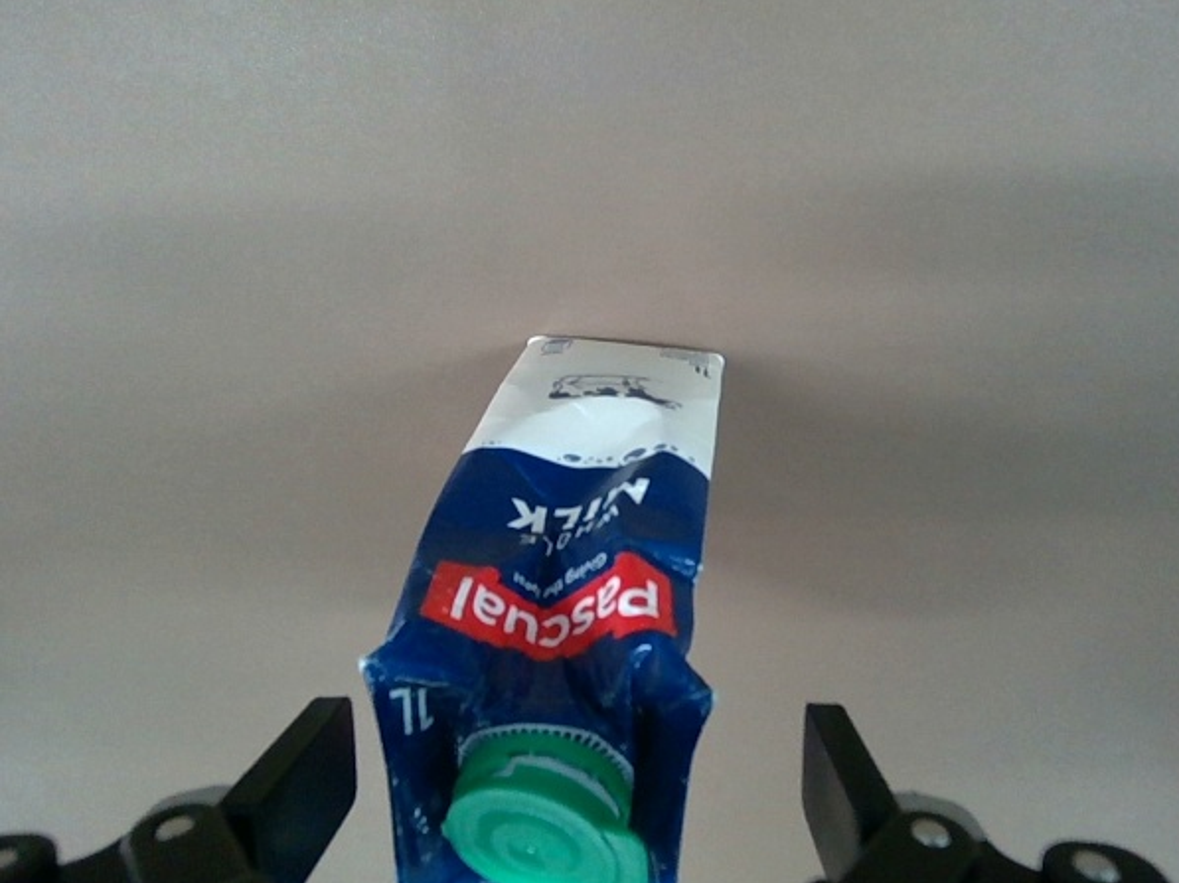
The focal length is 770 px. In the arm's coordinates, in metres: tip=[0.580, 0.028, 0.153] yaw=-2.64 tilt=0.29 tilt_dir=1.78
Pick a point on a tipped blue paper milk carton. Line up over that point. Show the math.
Tipped blue paper milk carton: pixel (559, 621)
Spot straight below the gripper: (586, 721)
Error right in the picture ≈ -0.004 m
Error up in the picture ≈ 0.028 m
Picture right, in the arm's axes = (cos(yaw), sin(yaw)) = (cos(-2.64), sin(-2.64)) = (-0.877, -0.481)
Picture up, in the arm's axes = (-sin(yaw), cos(yaw)) = (0.481, -0.877)
Move = error right · picture right + error up · picture up = -0.004 · (-0.877, -0.481) + 0.028 · (0.481, -0.877) = (0.017, -0.023) m
New position = tip + move = (0.580, 0.028) + (0.017, -0.023) = (0.597, 0.005) m
Distance to move = √(0.017² + (-0.023)²) = 0.029 m
Already lined up (within 0.02 m)? 0.029 ≥ 0.02, so no
